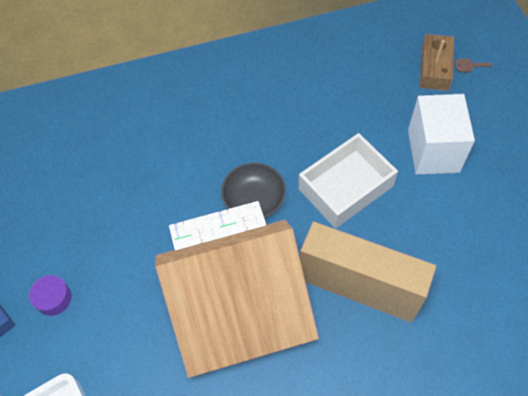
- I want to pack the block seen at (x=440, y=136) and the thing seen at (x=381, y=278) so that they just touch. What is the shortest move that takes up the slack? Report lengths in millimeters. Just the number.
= 167
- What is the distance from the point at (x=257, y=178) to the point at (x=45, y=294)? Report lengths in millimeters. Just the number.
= 317
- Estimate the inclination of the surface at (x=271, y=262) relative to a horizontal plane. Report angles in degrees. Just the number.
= 41
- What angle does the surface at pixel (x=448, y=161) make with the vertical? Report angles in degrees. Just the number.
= 0
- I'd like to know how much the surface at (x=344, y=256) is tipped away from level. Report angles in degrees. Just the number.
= 0
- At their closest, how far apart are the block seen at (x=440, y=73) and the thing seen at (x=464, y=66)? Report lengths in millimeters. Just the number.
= 9
